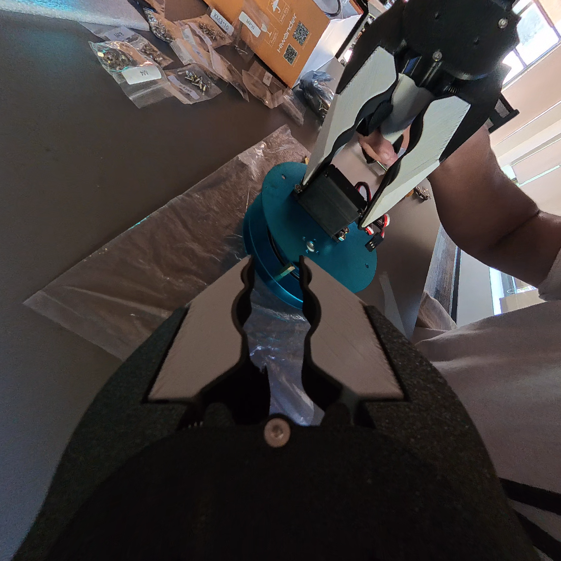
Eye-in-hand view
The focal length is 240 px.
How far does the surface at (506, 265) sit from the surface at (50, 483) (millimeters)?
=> 493 millimeters.
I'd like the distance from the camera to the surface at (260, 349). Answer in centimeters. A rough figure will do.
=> 17 centimeters.
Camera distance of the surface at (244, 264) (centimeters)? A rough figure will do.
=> 12 centimeters.
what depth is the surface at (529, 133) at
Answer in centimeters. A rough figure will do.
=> 421 centimeters.
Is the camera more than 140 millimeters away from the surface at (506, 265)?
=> Yes.
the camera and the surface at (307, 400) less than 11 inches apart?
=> Yes.
